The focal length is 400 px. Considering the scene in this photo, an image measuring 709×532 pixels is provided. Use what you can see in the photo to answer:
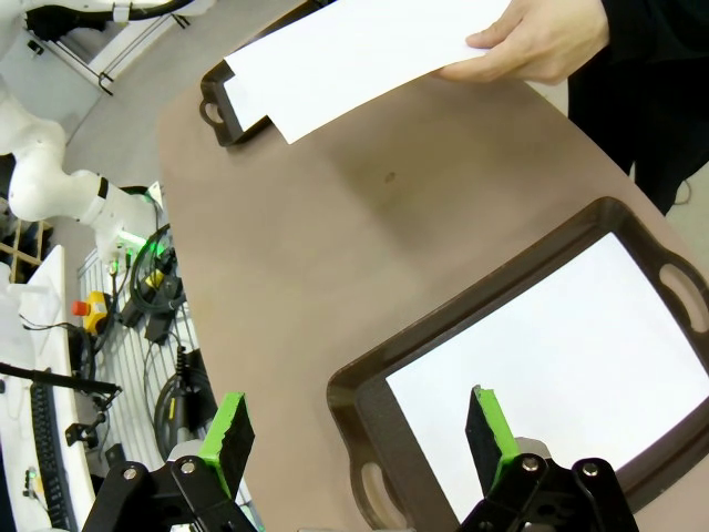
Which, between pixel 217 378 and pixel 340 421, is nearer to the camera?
pixel 340 421

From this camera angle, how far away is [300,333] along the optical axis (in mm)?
491

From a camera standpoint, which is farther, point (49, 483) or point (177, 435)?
point (49, 483)

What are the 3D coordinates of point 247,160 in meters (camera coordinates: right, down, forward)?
(-0.183, -0.197, 0.637)

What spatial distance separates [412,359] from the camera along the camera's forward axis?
0.418m

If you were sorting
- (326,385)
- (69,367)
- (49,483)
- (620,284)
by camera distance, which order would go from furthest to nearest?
(69,367) → (49,483) → (326,385) → (620,284)

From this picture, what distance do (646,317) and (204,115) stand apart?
0.765 metres

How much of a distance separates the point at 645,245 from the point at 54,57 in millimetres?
4569

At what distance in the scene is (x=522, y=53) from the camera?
252 millimetres

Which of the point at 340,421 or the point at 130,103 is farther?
the point at 130,103

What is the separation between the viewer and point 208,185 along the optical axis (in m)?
0.657

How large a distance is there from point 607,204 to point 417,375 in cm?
27.6

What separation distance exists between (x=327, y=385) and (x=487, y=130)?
37.3cm

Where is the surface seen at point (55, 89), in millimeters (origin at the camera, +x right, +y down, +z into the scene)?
(-3059, -1916, 2900)

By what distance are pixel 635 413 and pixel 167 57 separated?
392.6 cm

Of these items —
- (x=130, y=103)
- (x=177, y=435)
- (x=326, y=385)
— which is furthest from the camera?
(x=130, y=103)

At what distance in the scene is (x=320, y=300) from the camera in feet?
1.621

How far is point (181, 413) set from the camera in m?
0.647

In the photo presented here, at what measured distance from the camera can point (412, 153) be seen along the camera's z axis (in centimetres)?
51.1

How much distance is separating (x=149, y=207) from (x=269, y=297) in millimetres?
575

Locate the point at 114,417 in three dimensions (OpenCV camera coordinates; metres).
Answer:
(-0.574, 0.332, 0.789)

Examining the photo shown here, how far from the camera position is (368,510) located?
357 mm

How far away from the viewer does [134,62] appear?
3320 mm
